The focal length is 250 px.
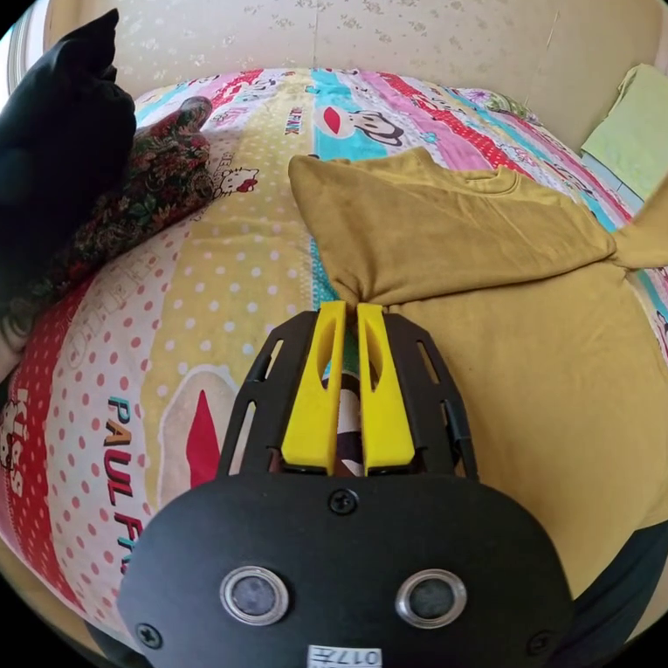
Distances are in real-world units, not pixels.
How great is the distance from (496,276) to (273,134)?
39.8 cm

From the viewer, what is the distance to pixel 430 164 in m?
0.291

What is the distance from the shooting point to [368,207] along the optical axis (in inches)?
8.91

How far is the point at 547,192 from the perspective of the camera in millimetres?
305

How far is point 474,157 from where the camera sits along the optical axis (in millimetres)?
367

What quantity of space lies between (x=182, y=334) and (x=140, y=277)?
0.090 m

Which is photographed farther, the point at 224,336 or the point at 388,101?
the point at 388,101

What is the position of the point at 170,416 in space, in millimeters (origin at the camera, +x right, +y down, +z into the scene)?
(-104, 53, 134)

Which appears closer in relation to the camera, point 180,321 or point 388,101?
point 180,321

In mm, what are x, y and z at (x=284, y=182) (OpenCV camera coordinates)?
(-62, -176, 254)

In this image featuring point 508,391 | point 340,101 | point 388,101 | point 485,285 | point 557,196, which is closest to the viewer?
point 508,391

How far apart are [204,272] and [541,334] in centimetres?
31.0

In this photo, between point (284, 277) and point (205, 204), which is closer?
point (284, 277)

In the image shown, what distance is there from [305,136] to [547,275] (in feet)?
1.333

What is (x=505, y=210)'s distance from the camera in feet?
0.841

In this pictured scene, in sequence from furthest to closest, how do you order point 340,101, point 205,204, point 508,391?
point 340,101, point 205,204, point 508,391

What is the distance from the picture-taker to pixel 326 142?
12.44 inches

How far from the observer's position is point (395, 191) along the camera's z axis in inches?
9.44

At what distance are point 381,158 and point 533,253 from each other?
24.4cm

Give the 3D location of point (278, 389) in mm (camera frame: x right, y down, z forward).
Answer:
(-19, 19, 82)

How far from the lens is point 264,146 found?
0.970ft

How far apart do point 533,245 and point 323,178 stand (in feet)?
0.863

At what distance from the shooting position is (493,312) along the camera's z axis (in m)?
0.187
